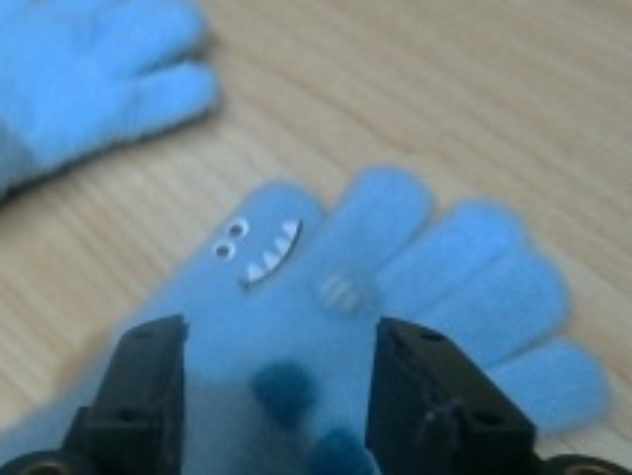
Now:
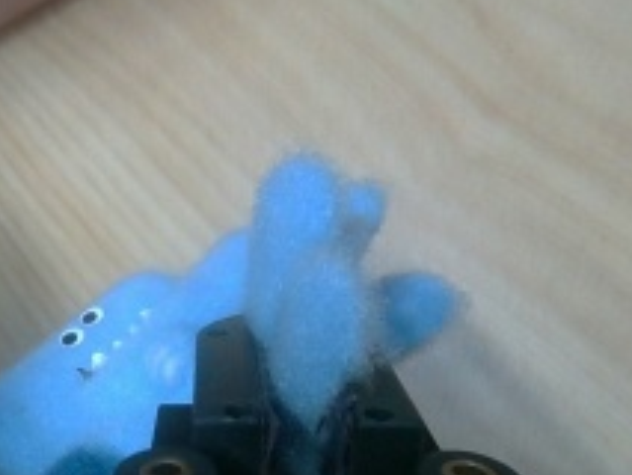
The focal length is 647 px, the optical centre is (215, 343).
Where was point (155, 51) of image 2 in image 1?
out of view
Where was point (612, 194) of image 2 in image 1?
out of view
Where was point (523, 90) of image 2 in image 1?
out of view
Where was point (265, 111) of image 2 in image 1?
out of view
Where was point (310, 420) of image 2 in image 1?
moved
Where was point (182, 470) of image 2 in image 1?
on the gripper
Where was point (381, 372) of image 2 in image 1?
on the gripper
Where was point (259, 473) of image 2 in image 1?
on the gripper
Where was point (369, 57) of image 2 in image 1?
out of view
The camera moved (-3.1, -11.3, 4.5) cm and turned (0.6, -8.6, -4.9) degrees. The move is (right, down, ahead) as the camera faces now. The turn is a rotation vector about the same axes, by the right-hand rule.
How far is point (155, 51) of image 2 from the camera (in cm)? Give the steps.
Match in image 1: out of view, so can't triangulate
Estimated depth ~ 22.7 cm
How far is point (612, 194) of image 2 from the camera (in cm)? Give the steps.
Match in image 1: out of view, so can't triangulate
Estimated depth ~ 17.2 cm
